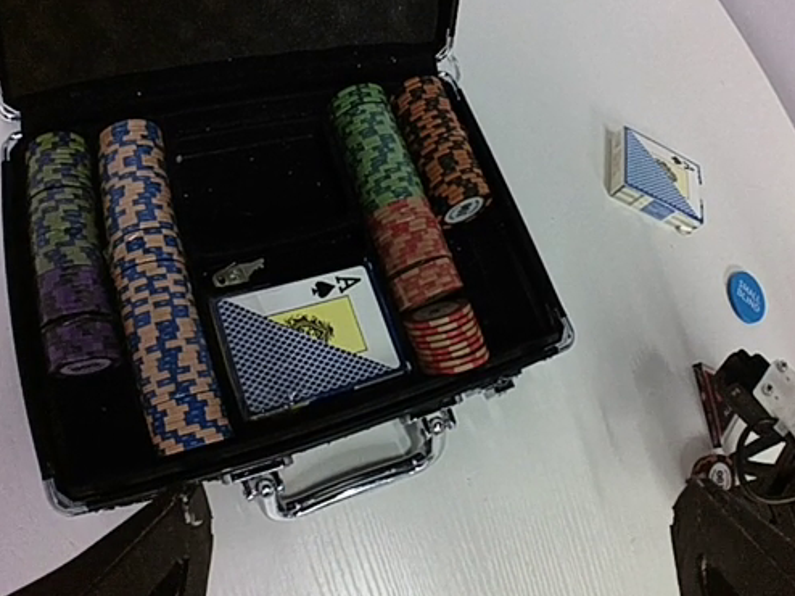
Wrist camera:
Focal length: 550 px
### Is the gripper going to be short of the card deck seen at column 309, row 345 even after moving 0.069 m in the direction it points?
Yes.

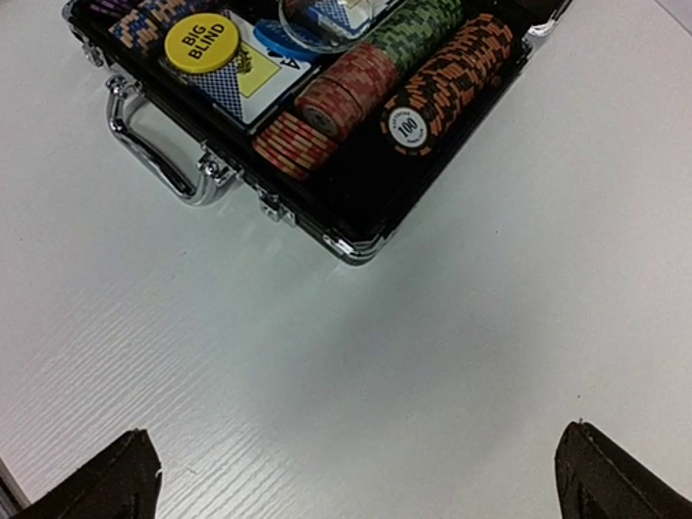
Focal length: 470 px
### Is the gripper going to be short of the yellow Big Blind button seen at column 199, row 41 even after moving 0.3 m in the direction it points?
No.

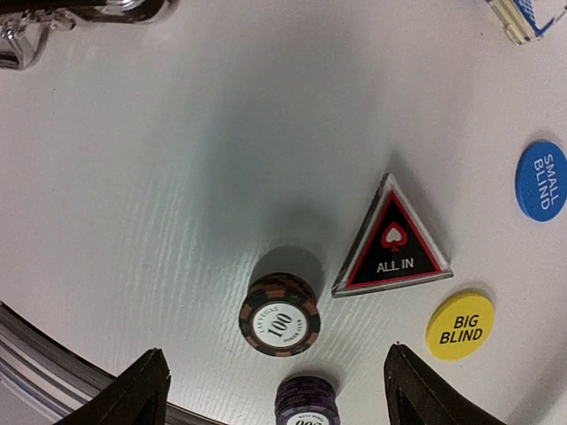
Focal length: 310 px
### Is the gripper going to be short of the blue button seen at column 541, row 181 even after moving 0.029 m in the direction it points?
Yes.

